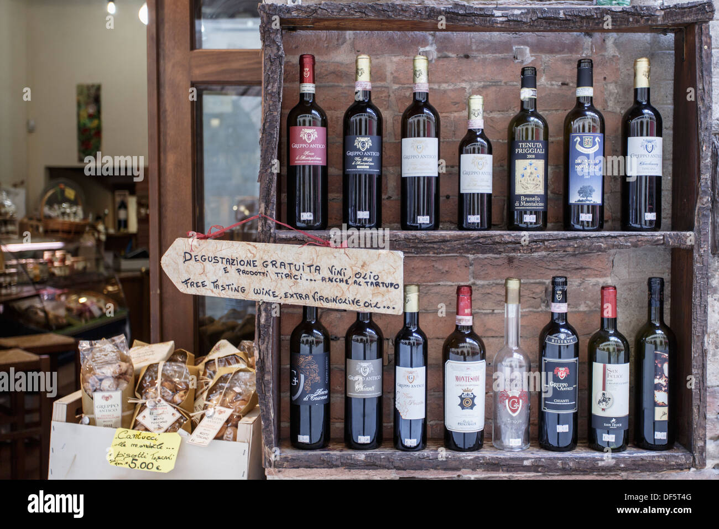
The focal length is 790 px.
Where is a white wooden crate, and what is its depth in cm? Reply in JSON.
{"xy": [189, 462], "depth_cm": 141.3}
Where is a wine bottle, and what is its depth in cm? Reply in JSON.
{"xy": [307, 156], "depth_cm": 136.4}
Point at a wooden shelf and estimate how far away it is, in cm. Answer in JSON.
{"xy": [513, 241], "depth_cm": 132.3}
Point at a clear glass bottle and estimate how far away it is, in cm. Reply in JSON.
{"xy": [510, 379], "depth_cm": 143.9}
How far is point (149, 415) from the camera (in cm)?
144.1
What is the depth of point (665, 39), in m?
1.482
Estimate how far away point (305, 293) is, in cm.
130.7
